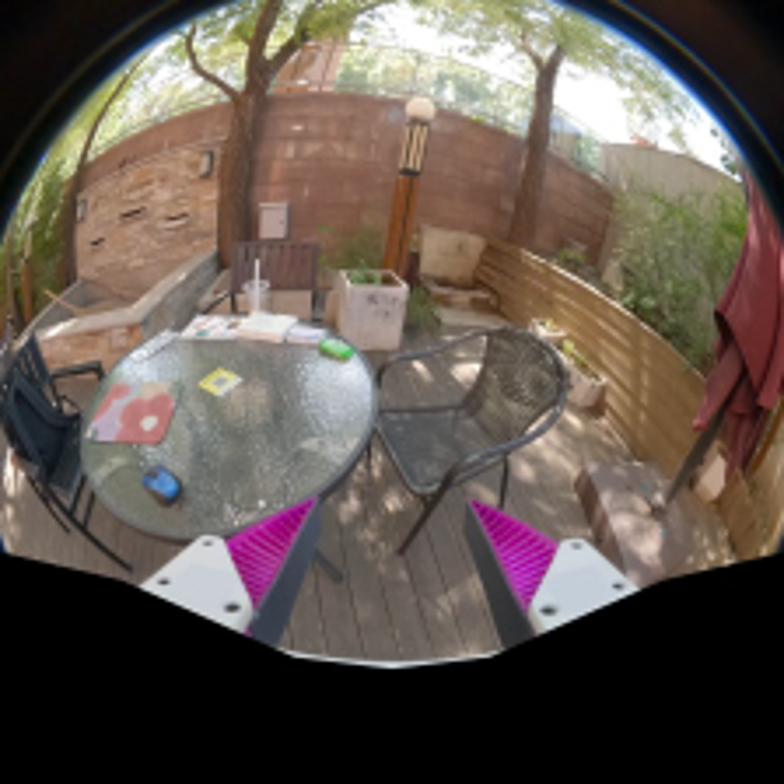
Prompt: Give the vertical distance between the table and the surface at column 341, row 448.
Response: approx. 0.0 inches

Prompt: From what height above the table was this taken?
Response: approx. 16.6 inches

